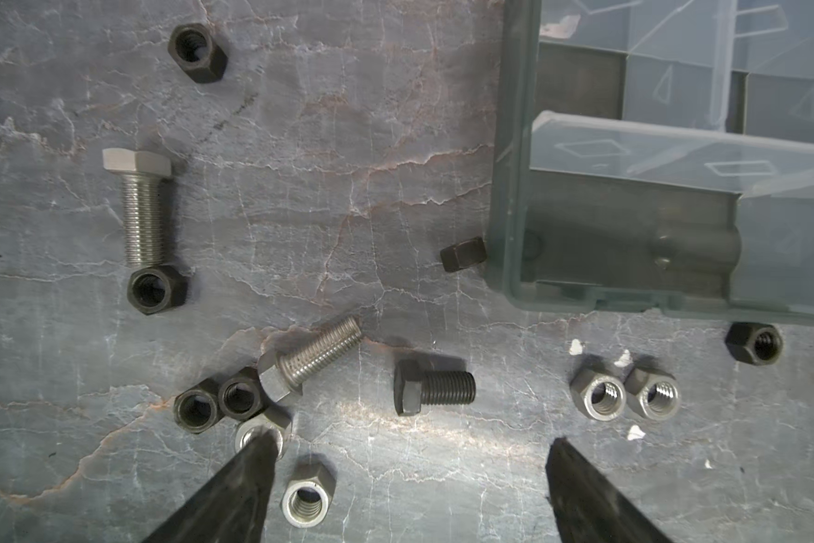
In this shot, which object is farther from the gripper's fingertips, the silver bolt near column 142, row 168 or the black screw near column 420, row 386? -> silver bolt
Which side is the silver bolt on compared to the silver nut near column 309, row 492 in the image, right or left? -> left
Would going 70 millimetres forward leave the gripper's fingertips short of the silver nut? -> No
Considering only the image's vertical axis, to reach the silver nut, which way does the silver bolt need to move? -> down
